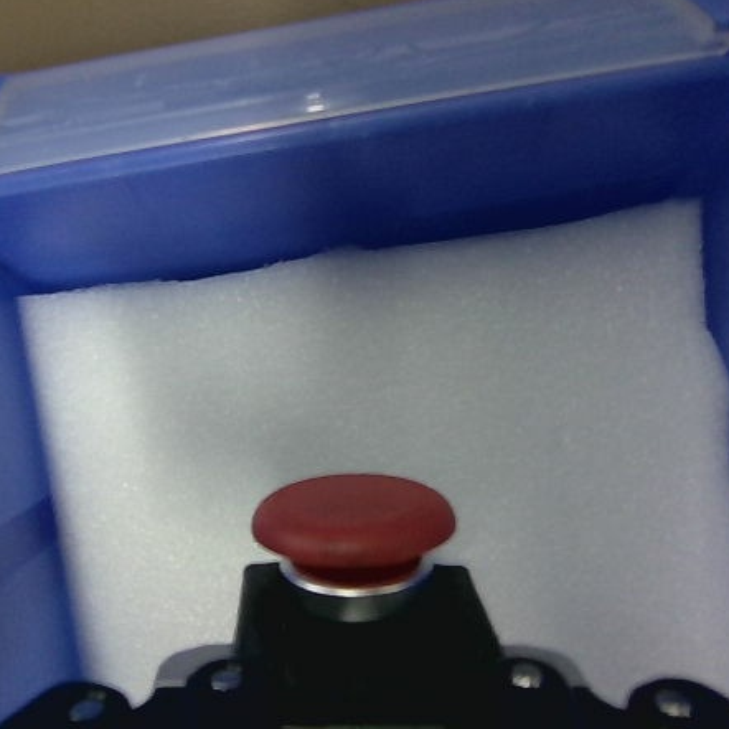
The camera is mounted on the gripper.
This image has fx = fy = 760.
Question: 0.088 meters wide hole, the red button pass or not
(Y/N)
Answer: Y

Question: What's the depth to the red button? Use metres. Number only.
Answer: 0.132

